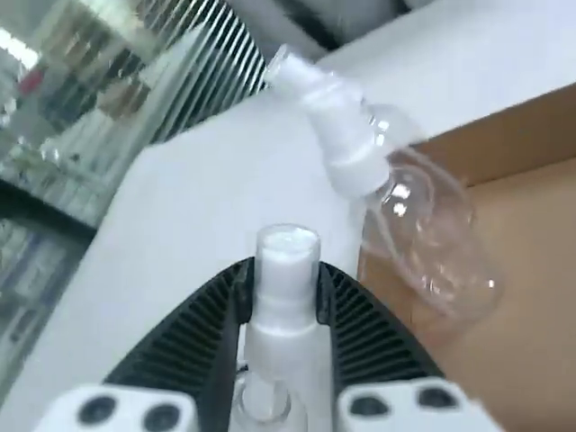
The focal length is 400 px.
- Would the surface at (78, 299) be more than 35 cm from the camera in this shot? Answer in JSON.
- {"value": true}
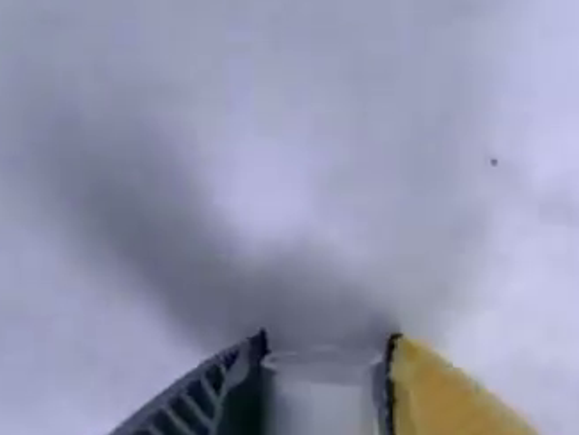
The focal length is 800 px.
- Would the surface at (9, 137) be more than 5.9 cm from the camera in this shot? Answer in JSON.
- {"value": true}
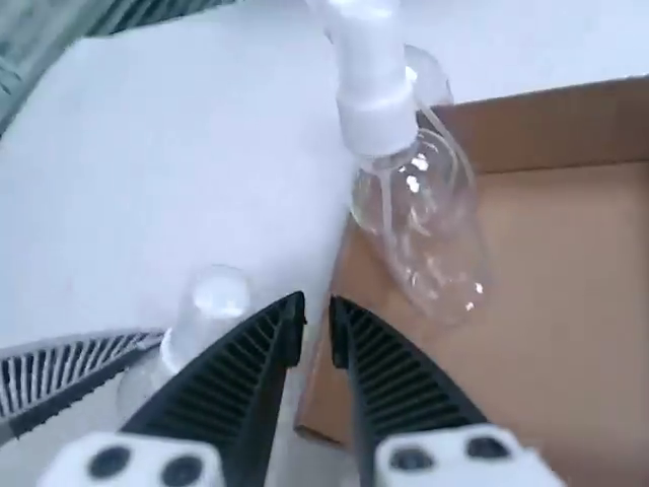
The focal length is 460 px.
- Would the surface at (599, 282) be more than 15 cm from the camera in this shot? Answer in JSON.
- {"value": true}
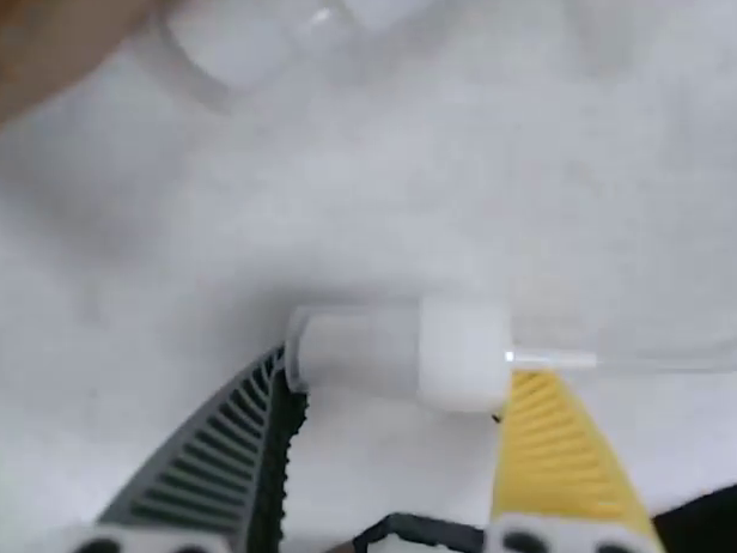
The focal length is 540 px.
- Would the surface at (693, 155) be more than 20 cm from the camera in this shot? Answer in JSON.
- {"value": false}
